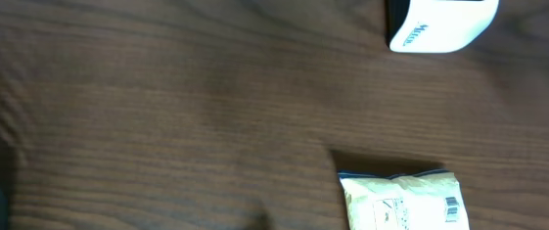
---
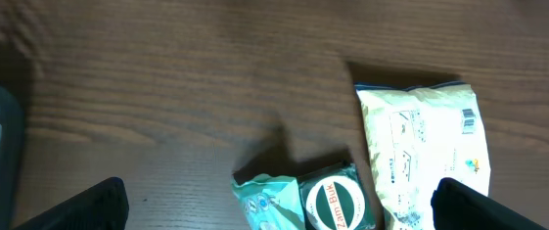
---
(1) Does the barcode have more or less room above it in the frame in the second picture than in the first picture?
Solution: Less.
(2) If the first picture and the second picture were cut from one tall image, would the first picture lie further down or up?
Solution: Up.
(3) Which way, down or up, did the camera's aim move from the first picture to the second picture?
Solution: Down.
